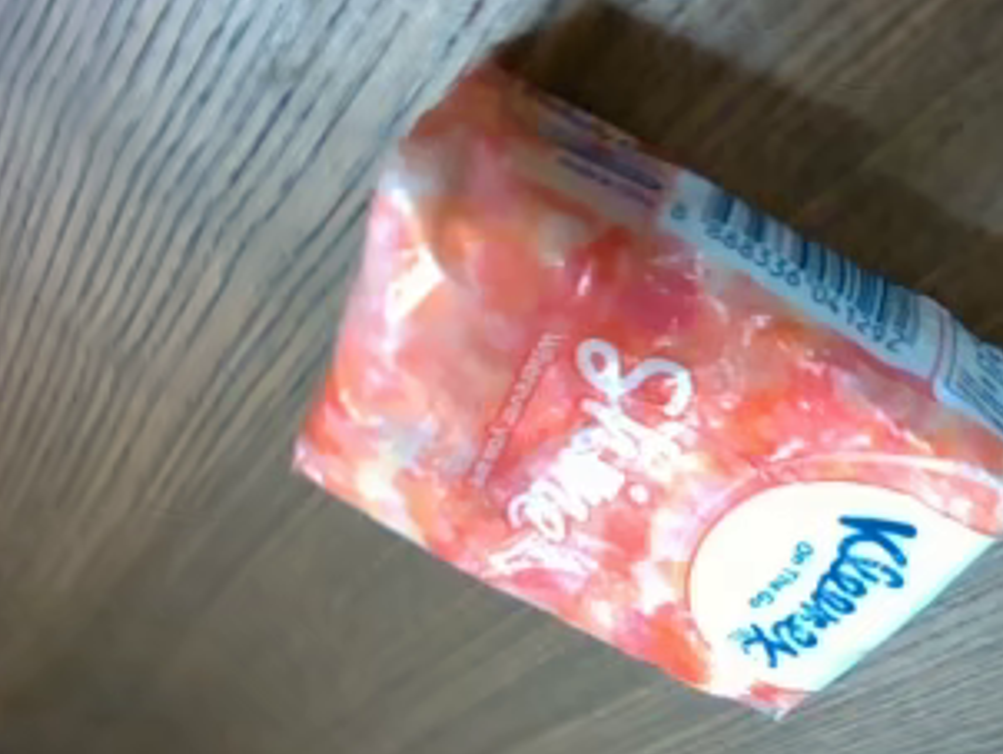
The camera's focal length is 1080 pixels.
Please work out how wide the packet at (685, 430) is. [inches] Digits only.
2.9
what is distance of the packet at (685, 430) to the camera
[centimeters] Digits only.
11.6
